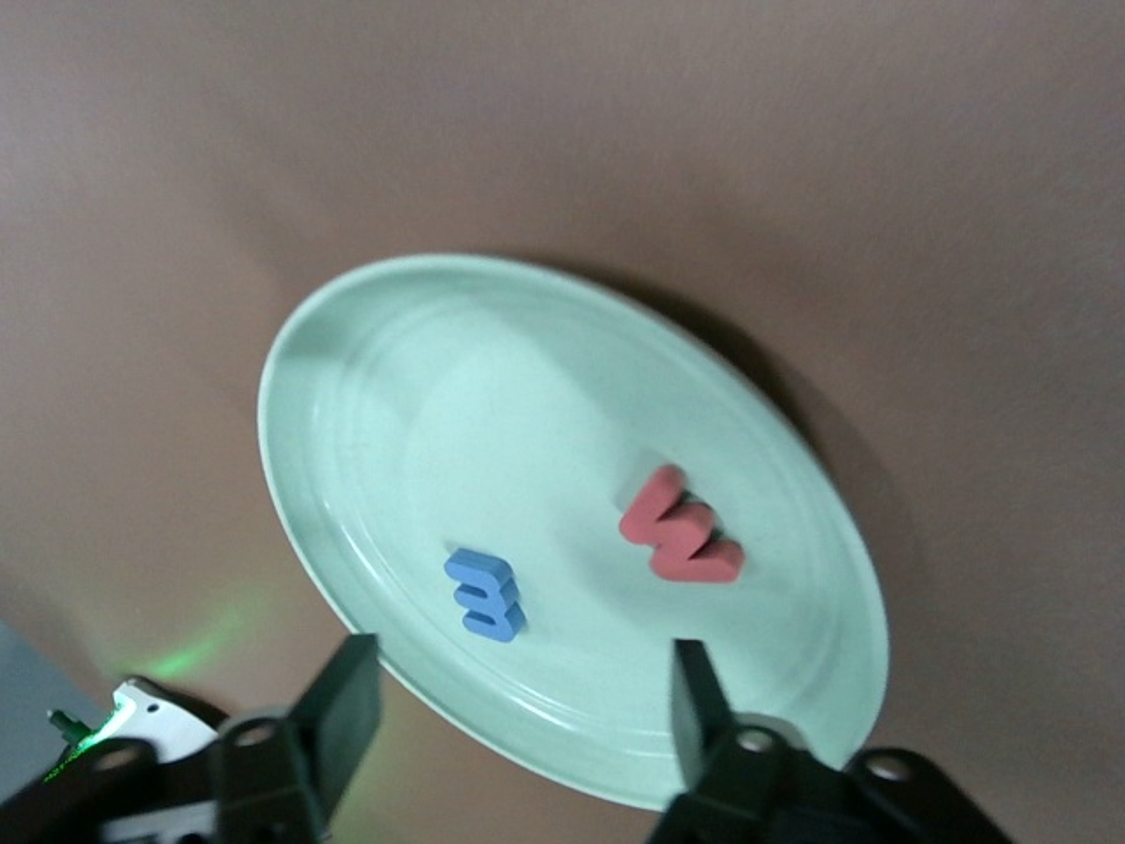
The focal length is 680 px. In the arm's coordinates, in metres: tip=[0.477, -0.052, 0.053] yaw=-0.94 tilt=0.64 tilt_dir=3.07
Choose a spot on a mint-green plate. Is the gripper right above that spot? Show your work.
Mint-green plate: pixel (486, 405)
Spot straight below the gripper: (615, 539)
Offset right in the picture: about -0.043 m
Offset up in the picture: about 0.038 m
Picture right, in the arm's axes = (cos(yaw), sin(yaw)) = (cos(-0.94), sin(-0.94)) = (0.590, -0.808)
Picture up, in the arm's axes = (-sin(yaw), cos(yaw)) = (0.808, 0.590)
Move = offset right * picture right + offset up * picture up = -0.043 * (0.590, -0.808) + 0.038 * (0.808, 0.590) = (0.005, 0.057) m
New position = tip + move = (0.477, -0.052) + (0.005, 0.057) = (0.482, 0.005) m
Length of the move = sqrt(0.005^2 + 0.057^2) = 0.057 m
Lined up (within 0.02 m)? 0.057 >= 0.02, so no
